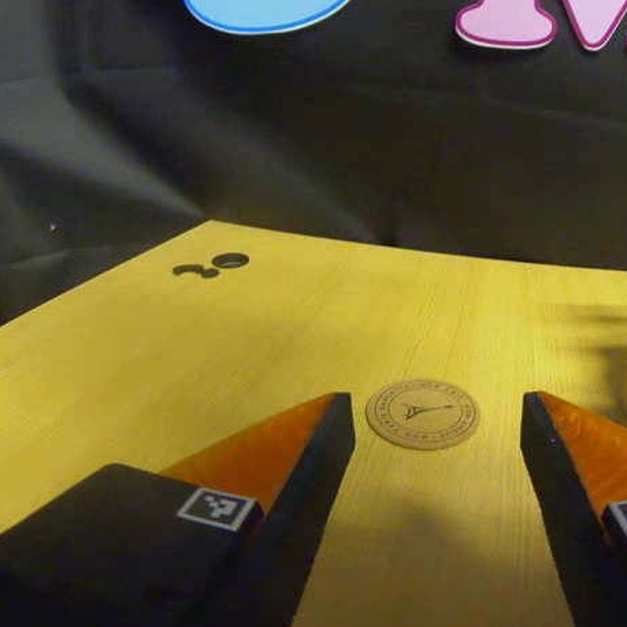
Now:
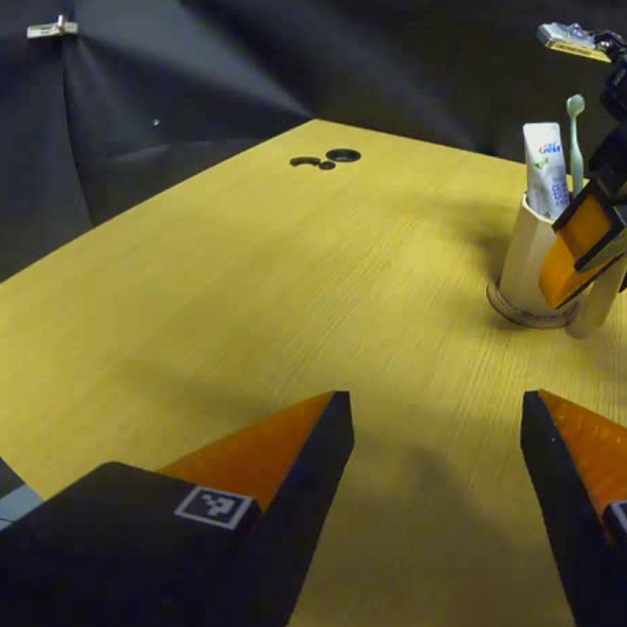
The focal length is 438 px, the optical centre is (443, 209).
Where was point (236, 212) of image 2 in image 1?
[108, 330]
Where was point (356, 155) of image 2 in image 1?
[245, 259]
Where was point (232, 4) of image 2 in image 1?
[112, 99]
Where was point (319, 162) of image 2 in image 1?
[203, 269]
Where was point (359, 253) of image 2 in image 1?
[222, 377]
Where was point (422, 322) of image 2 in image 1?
hidden
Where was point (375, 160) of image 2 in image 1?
[260, 262]
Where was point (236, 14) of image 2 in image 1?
[116, 109]
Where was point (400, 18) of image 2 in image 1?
[273, 102]
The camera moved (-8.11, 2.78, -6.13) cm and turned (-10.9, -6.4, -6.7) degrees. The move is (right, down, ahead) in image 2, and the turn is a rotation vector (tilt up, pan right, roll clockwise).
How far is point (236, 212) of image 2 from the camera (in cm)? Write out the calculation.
In image 1: (108, 330)
Lens distortion: too large to triangulate
Depth by eye ≈ 45.1 cm
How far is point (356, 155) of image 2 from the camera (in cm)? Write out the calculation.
In image 1: (245, 259)
Lens distortion: too large to triangulate
Depth by eye ≈ 63.4 cm
